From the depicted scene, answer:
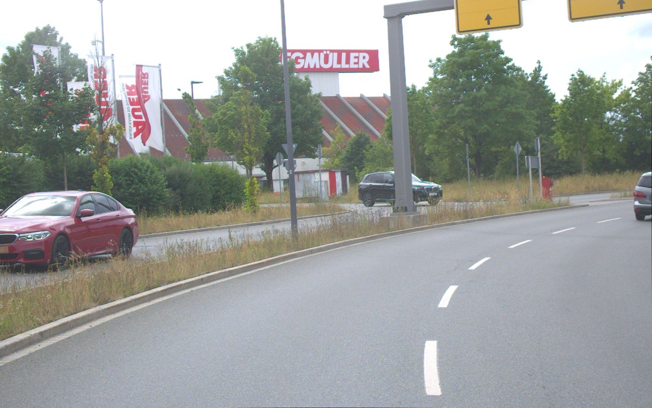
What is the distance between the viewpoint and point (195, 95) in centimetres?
5763

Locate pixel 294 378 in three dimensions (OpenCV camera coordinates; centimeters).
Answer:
(-23, 140, 921)

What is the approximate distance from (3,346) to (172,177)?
37.9m

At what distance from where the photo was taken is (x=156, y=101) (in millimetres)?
55308

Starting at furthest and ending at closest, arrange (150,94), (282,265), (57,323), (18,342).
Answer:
1. (150,94)
2. (282,265)
3. (57,323)
4. (18,342)

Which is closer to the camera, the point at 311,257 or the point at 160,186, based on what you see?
the point at 311,257

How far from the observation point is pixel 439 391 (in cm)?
875

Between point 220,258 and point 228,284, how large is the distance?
98.6 inches

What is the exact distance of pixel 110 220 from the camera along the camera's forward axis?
23.4 metres

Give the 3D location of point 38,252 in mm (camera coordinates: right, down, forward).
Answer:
(-5364, 973, 21850)

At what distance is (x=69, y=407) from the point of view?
7990 mm

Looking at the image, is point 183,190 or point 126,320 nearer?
point 126,320

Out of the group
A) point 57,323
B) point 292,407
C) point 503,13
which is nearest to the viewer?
point 292,407

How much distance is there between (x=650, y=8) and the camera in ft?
105

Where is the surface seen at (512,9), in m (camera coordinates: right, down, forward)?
(5.43, -5.45, 33.50)

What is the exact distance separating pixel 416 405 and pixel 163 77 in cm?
4885

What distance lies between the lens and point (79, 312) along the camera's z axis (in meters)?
13.3

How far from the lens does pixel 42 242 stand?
2157cm

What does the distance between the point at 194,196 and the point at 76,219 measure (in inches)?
1103

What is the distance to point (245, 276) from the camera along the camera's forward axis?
18908 mm

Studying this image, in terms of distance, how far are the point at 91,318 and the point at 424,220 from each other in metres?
22.8

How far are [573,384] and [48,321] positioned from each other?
231 inches

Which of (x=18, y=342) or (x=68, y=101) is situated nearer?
(x=18, y=342)
